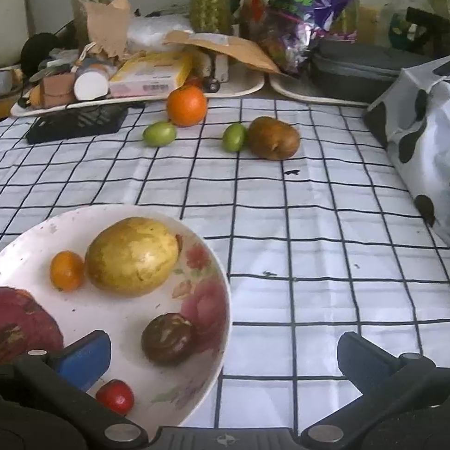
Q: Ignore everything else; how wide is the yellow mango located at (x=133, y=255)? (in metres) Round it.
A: 0.06 metres
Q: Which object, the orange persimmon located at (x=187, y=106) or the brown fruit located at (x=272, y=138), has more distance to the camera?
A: the orange persimmon
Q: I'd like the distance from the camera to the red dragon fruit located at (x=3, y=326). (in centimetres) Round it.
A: 15 centimetres
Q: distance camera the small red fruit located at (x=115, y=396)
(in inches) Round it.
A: 7 inches
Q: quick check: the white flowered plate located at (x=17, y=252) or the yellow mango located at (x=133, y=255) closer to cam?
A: the yellow mango
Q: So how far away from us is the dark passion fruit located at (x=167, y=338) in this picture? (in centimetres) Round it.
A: 20 centimetres
